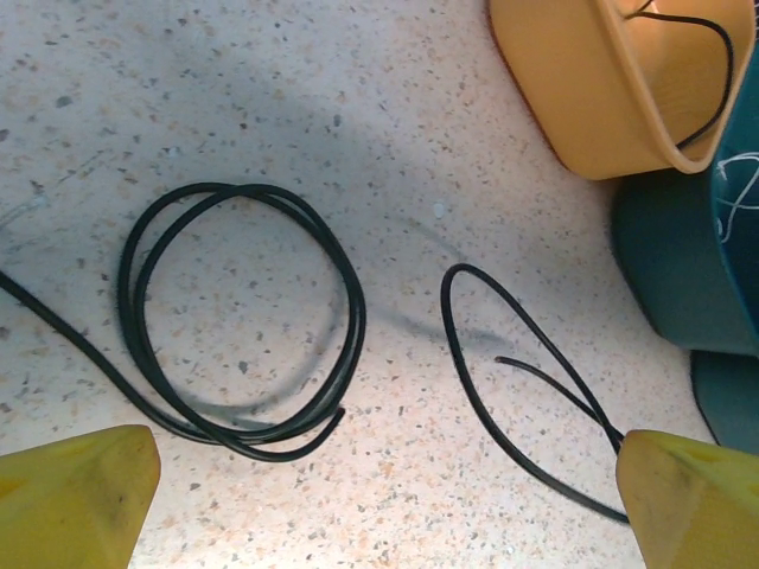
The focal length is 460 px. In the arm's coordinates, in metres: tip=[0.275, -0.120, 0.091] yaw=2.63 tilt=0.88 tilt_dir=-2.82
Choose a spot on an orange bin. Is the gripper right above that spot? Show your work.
Orange bin: pixel (618, 88)
Going straight down, the gripper lands at: (238, 408)
Error right in the image ~ 0.157 m
Error up in the image ~ 0.145 m
Image right, in the arm's axes = (cos(yaw), sin(yaw)) = (cos(2.63), sin(2.63)) = (-0.872, 0.490)
Image up, in the arm's axes = (-sin(yaw), cos(yaw)) = (-0.490, -0.872)
Move = error right * image right + error up * image up = 0.157 * (-0.872, 0.490) + 0.145 * (-0.490, -0.872) = (-0.208, -0.050) m
Target = tip + move = (0.275, -0.120) + (-0.208, -0.050) = (0.067, -0.170) m
Distance to move = sqrt((-0.208)**2 + (-0.050)**2) = 0.214 m
Lined up (within 0.02 m)? 0.214 >= 0.02, so no
